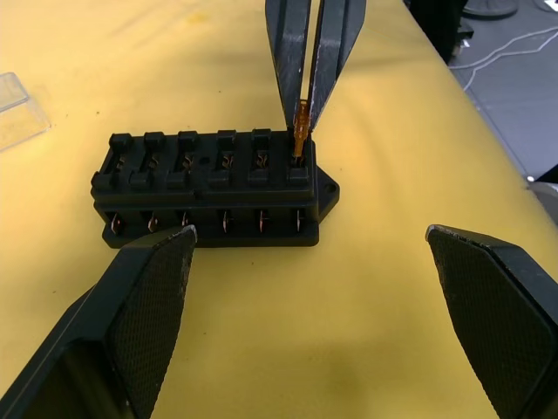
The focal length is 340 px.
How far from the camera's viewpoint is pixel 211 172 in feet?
0.427

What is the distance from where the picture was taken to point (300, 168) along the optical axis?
125mm

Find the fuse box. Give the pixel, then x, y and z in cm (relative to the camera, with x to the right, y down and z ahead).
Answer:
(214, 186), at (-2.4, -0.9, 12.7)

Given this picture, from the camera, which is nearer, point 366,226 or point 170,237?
point 170,237

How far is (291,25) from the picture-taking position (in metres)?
0.126

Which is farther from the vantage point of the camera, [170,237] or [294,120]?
[294,120]

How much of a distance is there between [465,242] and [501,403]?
0.113 ft

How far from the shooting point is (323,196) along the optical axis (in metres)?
0.147

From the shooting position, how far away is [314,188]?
0.416 feet

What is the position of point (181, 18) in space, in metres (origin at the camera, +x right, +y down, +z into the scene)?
(-0.077, -0.152, 0.268)

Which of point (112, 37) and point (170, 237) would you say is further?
point (112, 37)

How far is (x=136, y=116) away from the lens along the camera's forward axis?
0.199m

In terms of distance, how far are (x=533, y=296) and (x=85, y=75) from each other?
0.873ft

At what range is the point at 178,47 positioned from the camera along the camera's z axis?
0.244 metres

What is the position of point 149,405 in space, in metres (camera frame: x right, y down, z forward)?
(-0.026, 0.040, 0.069)

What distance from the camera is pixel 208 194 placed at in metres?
0.127

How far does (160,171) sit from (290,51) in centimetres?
6.8

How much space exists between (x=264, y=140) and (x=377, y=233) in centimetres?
6.1
